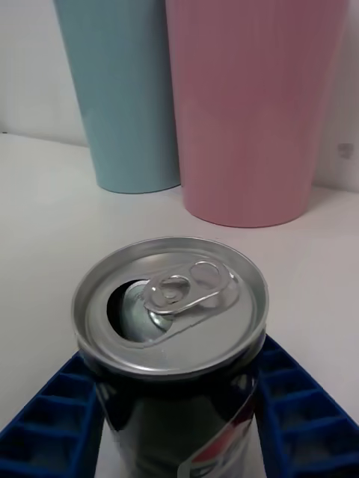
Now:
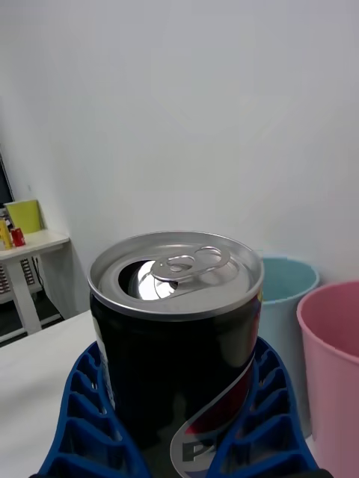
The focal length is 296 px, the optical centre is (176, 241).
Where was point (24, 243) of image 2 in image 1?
out of view
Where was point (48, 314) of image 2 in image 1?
out of view
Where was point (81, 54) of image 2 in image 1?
out of view
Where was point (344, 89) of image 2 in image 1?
out of view
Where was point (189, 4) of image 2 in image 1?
out of view
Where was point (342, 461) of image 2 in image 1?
[199, 130]
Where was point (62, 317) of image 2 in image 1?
out of view
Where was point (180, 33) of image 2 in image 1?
out of view
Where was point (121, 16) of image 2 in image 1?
out of view
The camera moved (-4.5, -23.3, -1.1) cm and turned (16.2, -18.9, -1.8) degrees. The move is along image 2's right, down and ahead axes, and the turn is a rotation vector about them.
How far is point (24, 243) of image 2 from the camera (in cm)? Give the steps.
In image 1: out of view, so can't triangulate
Depth by eye ~ 166.3 cm
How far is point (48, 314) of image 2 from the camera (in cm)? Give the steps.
In image 1: out of view, so can't triangulate
Depth by eye ~ 279.8 cm
